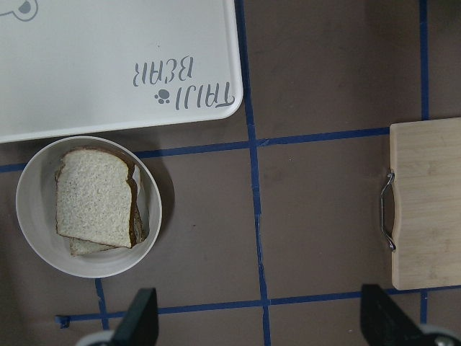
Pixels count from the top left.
<question>Relative to the camera, where is the bread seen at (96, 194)? Axes are x right, y down, z forward; units are centimeters.</question>
<answer>(-17.9, 3.2, 43.3)</answer>
